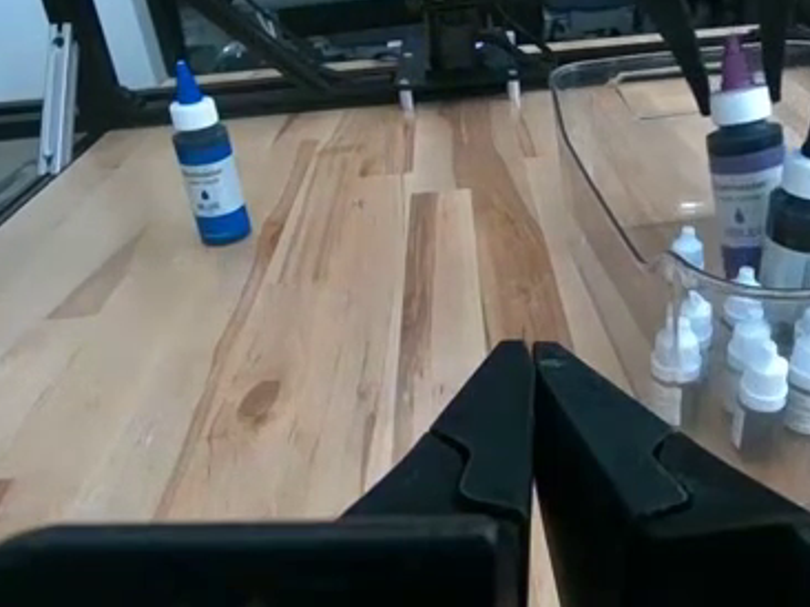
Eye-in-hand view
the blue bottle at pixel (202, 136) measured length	12.0 centimetres
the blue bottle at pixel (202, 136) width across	3.3 centimetres
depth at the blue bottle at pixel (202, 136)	45.1 centimetres
